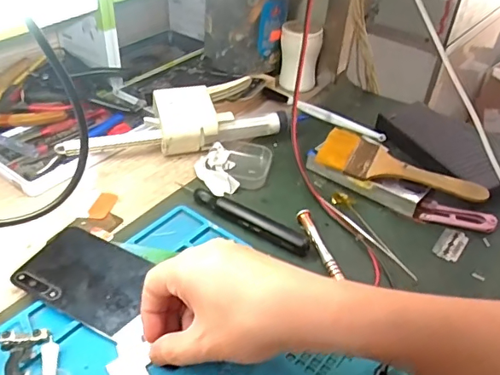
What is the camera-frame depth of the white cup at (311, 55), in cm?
64.9
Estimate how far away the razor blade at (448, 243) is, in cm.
45.5
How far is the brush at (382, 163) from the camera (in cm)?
48.7
